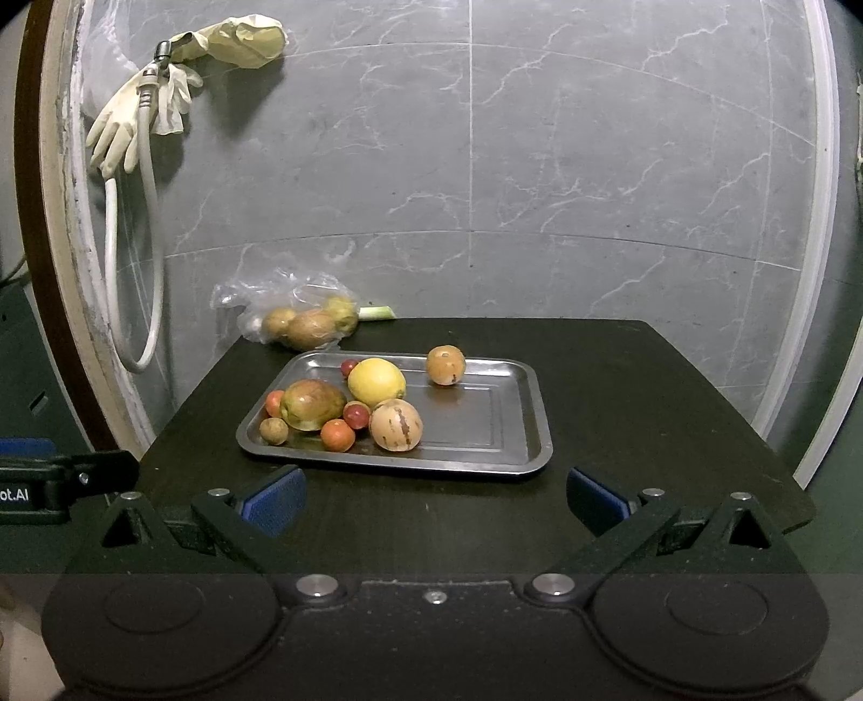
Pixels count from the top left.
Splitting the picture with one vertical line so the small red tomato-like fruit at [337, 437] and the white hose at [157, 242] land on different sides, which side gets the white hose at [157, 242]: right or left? left
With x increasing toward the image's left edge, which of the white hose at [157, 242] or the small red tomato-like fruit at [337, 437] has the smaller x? the small red tomato-like fruit
